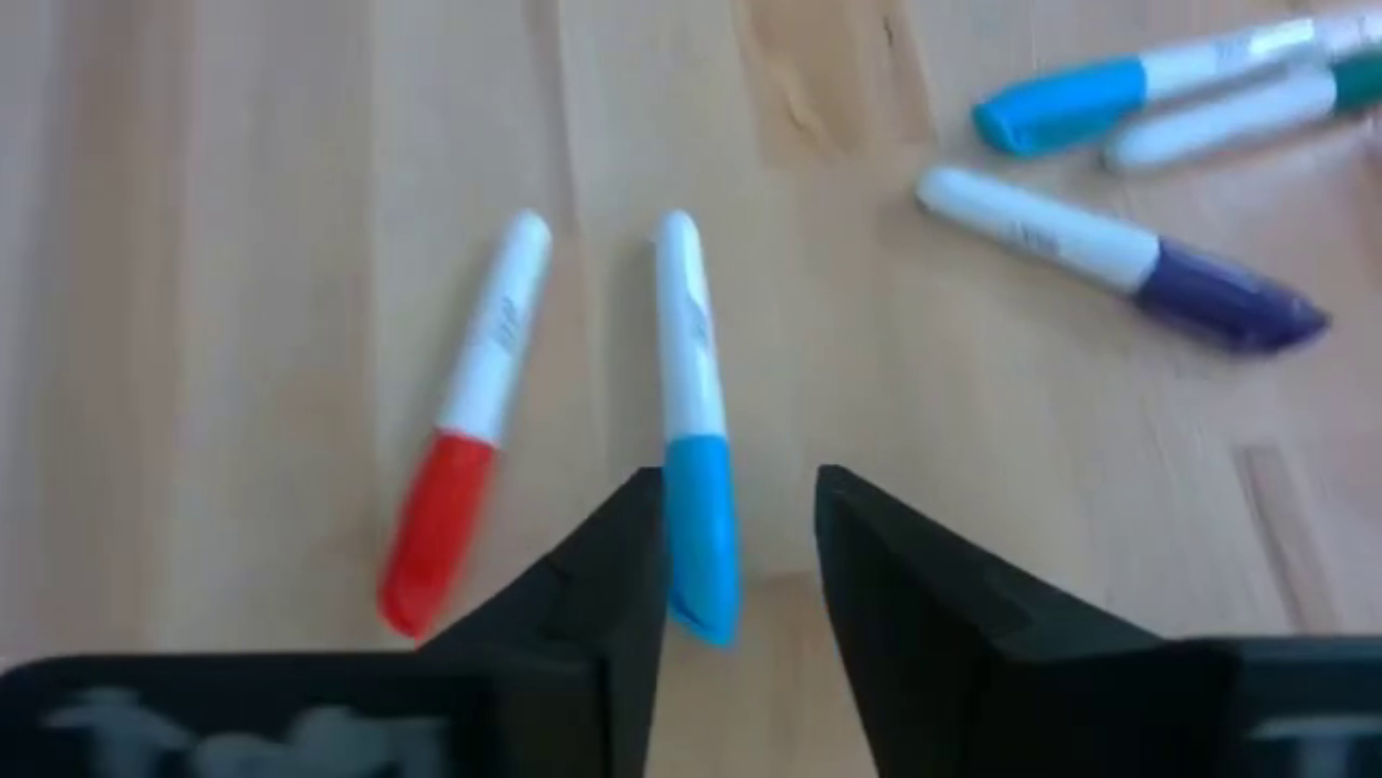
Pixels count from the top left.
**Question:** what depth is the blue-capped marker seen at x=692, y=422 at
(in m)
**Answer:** Around 0.138 metres

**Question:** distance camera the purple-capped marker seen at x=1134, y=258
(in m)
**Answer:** Around 0.146 metres

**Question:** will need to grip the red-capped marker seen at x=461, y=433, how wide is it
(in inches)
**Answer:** Around 0.5 inches

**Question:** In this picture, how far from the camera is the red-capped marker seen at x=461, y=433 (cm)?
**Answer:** Around 14.0 centimetres

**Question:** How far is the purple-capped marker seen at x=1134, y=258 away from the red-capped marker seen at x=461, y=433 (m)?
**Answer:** Around 0.144 metres

